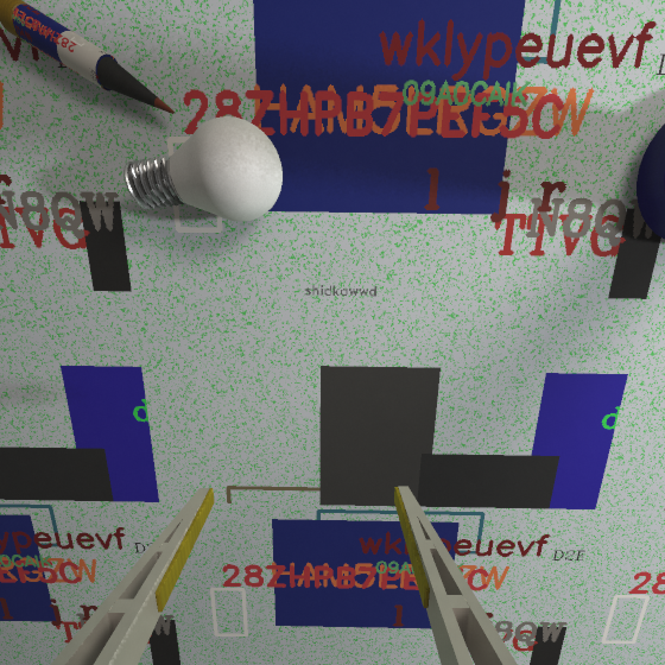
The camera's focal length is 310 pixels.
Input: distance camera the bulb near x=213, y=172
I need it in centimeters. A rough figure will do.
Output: The camera is 15 cm from the bulb near x=213, y=172.
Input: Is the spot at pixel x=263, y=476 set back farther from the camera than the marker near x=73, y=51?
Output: Yes.
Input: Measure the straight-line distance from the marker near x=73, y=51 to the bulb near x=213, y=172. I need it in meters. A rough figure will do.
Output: About 0.11 m apart.
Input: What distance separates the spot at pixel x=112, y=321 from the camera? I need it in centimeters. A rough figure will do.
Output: Its depth is about 22 cm.
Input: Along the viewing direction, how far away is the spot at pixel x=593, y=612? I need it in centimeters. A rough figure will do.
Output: Roughly 28 cm from the viewpoint.
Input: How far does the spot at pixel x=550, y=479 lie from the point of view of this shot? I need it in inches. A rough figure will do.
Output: Looks like 10 in.
